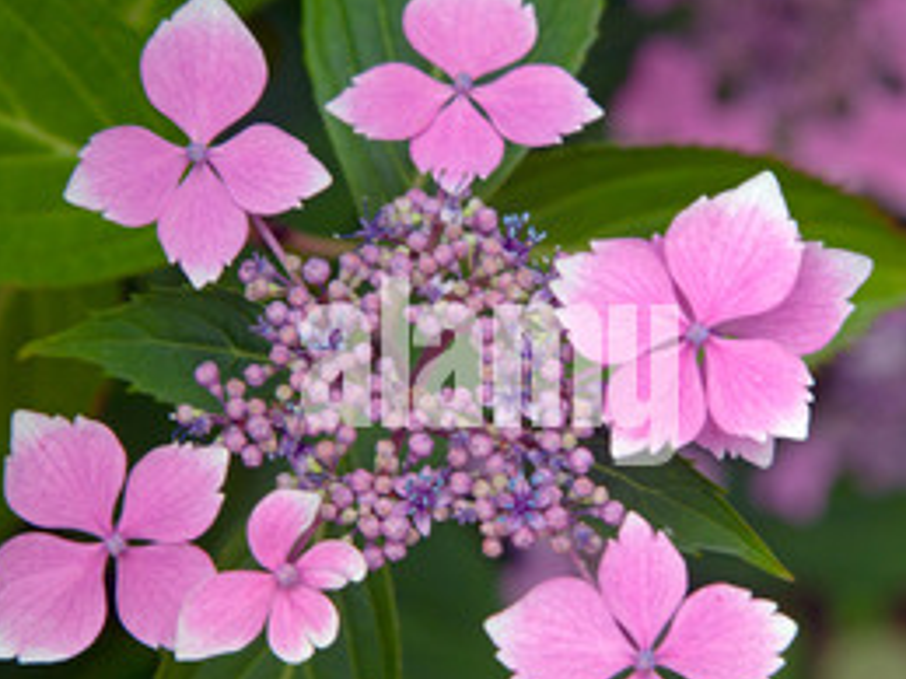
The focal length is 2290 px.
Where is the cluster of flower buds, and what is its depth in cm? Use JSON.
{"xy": [418, 386], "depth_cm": 24.4}
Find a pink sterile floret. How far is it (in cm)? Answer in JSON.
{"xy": [638, 652], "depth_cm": 24.3}
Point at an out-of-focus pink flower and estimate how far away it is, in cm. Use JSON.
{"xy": [827, 71], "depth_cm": 41.4}
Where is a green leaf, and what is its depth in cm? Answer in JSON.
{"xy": [694, 173], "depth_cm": 28.1}
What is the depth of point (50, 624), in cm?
24.7
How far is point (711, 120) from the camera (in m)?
0.415
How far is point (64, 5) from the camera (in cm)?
28.0
